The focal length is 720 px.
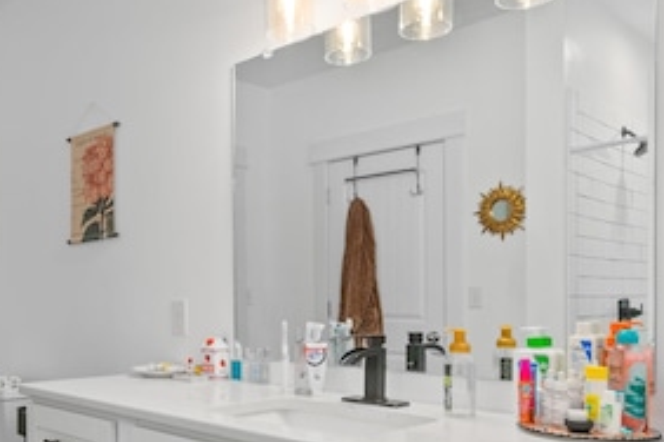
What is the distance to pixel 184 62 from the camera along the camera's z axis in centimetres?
248

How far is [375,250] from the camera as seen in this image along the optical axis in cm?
196

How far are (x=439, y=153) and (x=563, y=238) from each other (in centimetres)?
37

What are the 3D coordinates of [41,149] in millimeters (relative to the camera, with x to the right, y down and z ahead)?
(-1297, -325, 3066)

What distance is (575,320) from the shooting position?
1631 millimetres

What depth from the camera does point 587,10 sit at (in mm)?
1681

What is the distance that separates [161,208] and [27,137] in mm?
1060

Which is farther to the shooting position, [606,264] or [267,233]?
[267,233]

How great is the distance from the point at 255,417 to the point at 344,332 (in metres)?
0.40

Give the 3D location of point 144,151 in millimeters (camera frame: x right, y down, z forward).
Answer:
(-693, -254, 2595)

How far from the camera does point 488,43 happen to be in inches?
71.1

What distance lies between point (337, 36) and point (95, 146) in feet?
3.95

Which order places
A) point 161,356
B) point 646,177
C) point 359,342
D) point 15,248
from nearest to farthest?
point 646,177, point 359,342, point 161,356, point 15,248

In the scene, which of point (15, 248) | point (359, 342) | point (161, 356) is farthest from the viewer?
point (15, 248)

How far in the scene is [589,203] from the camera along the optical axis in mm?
1637

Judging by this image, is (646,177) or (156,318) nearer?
(646,177)

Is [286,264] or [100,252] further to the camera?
[100,252]

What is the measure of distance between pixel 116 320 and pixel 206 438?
1.31 metres

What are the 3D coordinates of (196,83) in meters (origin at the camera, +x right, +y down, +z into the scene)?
(-0.47, -0.46, 2.44)

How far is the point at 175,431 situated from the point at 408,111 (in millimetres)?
988

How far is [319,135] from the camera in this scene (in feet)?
6.93

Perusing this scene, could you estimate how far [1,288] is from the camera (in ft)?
10.6

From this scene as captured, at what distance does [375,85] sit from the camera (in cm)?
199
